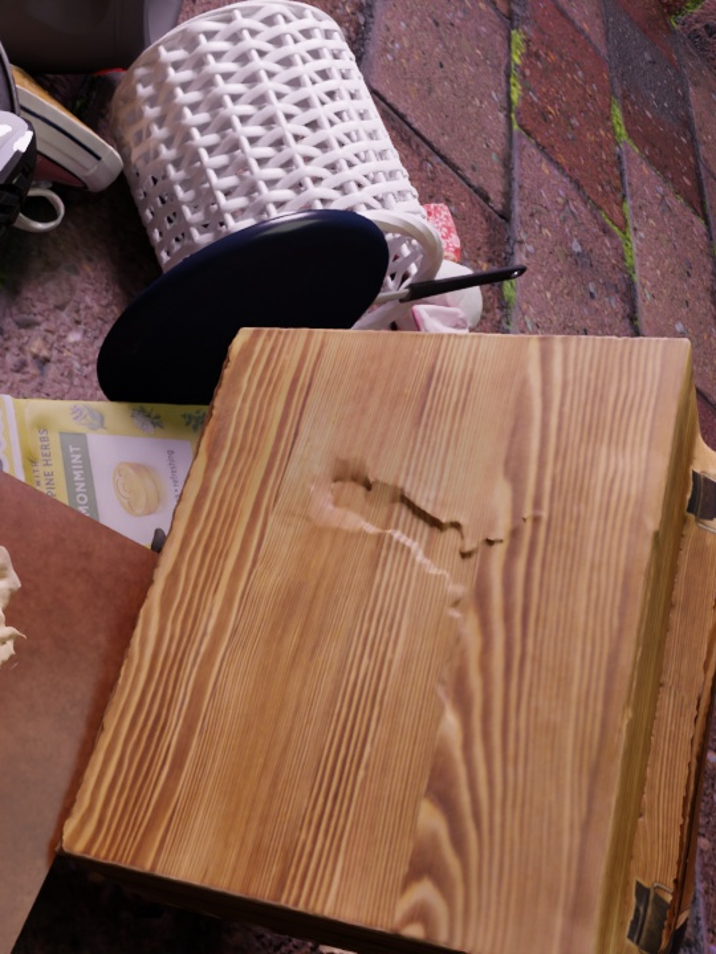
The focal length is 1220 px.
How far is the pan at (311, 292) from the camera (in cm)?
80.2
